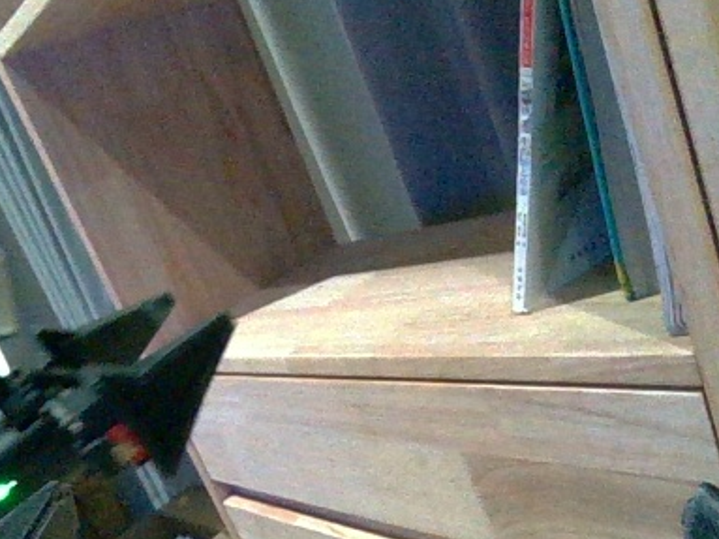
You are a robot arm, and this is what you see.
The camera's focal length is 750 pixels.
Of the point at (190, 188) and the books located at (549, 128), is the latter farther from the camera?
no
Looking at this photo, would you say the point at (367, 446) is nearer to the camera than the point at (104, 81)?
yes
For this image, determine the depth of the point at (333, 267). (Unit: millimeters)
809
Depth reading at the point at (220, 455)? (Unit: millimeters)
732
